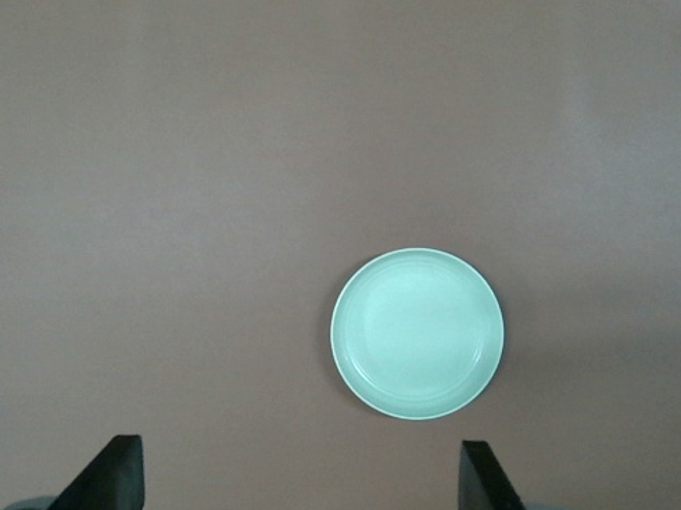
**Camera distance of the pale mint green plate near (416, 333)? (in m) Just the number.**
0.640

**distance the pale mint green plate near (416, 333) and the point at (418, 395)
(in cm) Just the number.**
7.4

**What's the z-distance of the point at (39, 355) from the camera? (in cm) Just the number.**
64.5

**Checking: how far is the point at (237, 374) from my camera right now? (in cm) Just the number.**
64.6

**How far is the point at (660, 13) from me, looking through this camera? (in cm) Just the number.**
64.6

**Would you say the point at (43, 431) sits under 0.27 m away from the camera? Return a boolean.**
False

